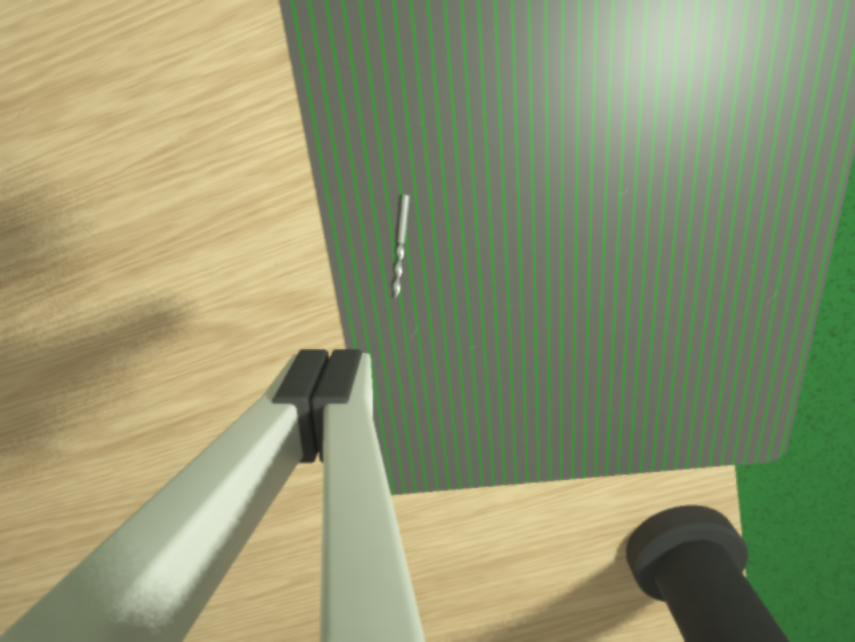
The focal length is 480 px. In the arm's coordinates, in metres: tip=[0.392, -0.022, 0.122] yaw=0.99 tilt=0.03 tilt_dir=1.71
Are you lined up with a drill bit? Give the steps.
Drill bit: at (401, 241)
Spot straight below the gripper: (384, 229)
Offset right in the picture ≈ 0.011 m
Offset up in the picture ≈ -0.006 m
Picture right, in the arm's axes = (cos(yaw), sin(yaw)) = (cos(0.99), sin(0.99)) = (0.549, 0.836)
Picture up, in the arm's axes = (-sin(yaw), cos(yaw)) = (-0.836, 0.549)
Move = offset right × picture right + offset up × picture up = 0.011 × (0.549, 0.836) + (-0.006) × (-0.836, 0.549) = (0.011, 0.006) m
Goal = tip + move = (0.392, -0.022) + (0.011, 0.006) = (0.403, -0.016) m
Distance to move = √(0.011² + 0.006²) = 0.013 m
Lined up (within 0.02 m)? 0.013 < 0.02, so yes
